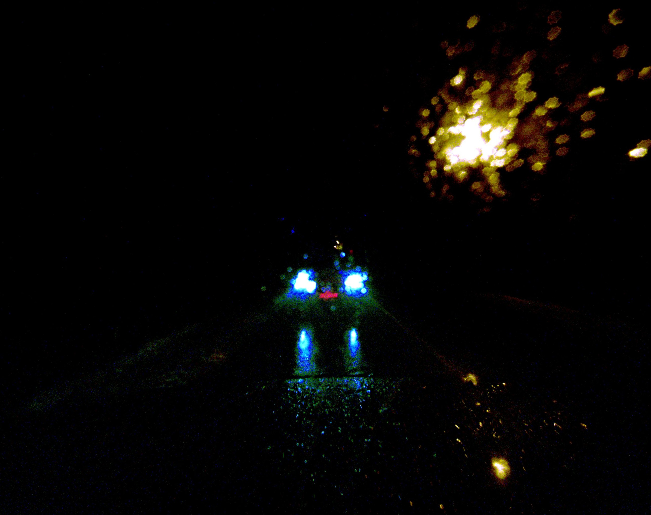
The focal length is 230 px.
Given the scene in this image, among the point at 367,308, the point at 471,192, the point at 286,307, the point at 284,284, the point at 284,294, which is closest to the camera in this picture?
the point at 367,308

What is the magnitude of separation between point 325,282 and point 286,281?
1038 cm

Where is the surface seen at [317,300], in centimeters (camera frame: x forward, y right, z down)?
(619, -26, 109)

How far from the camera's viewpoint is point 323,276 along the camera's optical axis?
7.00m

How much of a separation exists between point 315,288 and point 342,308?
4.92ft

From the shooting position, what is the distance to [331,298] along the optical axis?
6193mm

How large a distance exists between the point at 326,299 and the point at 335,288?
0.39 meters

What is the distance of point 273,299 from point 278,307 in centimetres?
167

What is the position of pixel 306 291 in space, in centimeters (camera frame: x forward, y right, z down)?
(658, -58, 89)

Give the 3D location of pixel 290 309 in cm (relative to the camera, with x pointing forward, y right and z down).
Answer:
(752, -118, 162)

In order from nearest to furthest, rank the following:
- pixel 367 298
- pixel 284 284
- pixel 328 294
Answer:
pixel 328 294, pixel 367 298, pixel 284 284

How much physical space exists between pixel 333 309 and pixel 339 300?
0.29 m

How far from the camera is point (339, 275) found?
7.09 m

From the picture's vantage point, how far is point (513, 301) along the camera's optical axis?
8210 millimetres

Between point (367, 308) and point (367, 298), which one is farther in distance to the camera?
point (367, 298)

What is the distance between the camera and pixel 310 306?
6329 millimetres

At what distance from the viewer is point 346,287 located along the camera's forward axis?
21.0 feet

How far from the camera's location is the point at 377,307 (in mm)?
7325

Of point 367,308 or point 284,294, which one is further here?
point 284,294

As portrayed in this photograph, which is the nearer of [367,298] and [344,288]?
[344,288]

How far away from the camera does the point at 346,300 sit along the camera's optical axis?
6265 millimetres

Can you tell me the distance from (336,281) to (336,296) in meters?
0.48

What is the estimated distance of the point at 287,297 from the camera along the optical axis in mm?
9813
